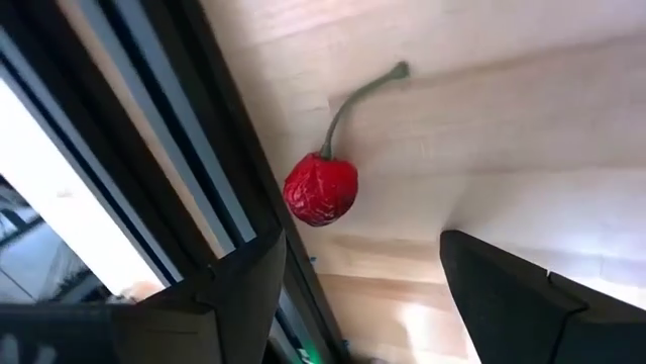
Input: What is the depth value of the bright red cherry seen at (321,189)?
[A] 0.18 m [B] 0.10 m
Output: B
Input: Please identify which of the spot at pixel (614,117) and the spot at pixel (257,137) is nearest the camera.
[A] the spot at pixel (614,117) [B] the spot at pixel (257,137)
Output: A
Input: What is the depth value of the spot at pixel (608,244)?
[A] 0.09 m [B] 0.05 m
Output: A
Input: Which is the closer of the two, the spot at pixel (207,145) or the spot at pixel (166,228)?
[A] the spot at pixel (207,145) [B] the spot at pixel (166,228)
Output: A
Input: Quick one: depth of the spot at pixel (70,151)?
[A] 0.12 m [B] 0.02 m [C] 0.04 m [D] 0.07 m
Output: A
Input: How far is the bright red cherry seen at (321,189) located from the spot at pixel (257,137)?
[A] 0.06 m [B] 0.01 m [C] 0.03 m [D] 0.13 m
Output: C
